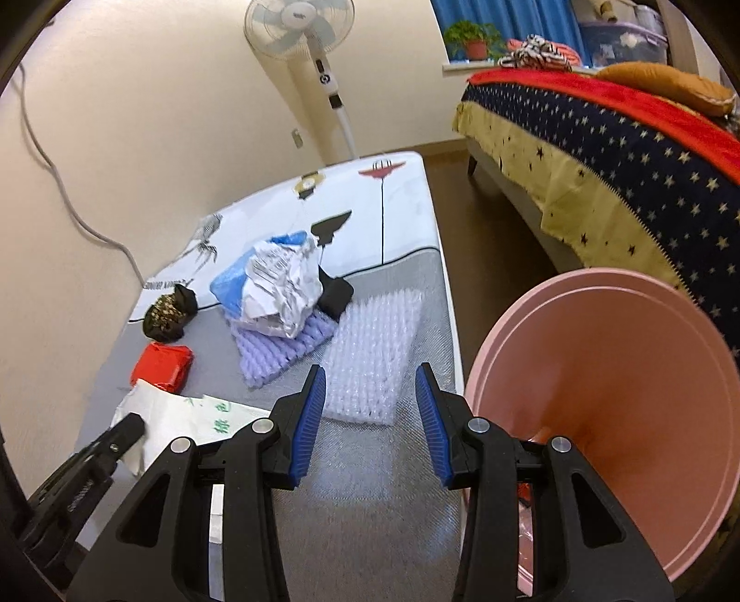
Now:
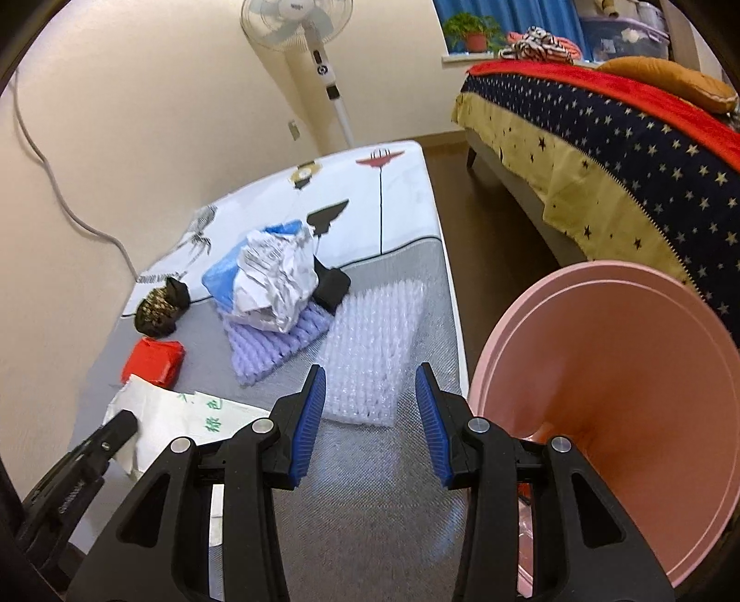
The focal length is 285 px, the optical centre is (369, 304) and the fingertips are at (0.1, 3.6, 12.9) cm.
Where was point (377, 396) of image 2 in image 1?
[378, 397]
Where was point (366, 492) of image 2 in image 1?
[367, 487]
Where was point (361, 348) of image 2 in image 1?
[364, 353]
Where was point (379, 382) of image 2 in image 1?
[380, 384]
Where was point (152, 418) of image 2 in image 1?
[159, 422]
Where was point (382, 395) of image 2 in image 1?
[383, 396]
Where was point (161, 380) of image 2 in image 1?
[170, 383]
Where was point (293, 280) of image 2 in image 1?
[299, 289]
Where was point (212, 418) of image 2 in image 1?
[221, 420]
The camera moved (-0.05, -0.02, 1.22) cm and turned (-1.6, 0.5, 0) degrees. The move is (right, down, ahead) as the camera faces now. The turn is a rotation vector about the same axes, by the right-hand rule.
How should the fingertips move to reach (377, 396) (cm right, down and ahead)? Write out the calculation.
Same point in image 1: (378, 397)
Lens distortion: small
With the camera's turn undone = (378, 397) rotated by (1.6, -0.5, 0) degrees = (375, 388)
Shift in y = 388 - 396 = -8 px, too small to triangulate
Estimated depth ~ 14.4 cm
Right of the camera ~ 0.4 cm
Down from the camera ~ 4.8 cm
Offset = (right, down, depth) - fingertips = (0.4, 4.8, 14.4) - (0.1, 3.6, 12.9) = (0.3, 1.2, 1.5) cm
Would the fingertips close on that exact spot? maybe
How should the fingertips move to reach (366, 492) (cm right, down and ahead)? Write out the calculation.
Same point in image 1: (367, 487)
Lens distortion: too large to triangulate
Estimated depth ~ 11.5 cm
Right of the camera ~ -0.1 cm
Down from the camera ~ 9.0 cm
Offset = (right, down, depth) - fingertips = (-0.1, 9.0, 11.5) - (0.1, 3.6, 12.9) = (-0.2, 5.4, -1.4) cm
Would the fingertips close on that exact spot? no
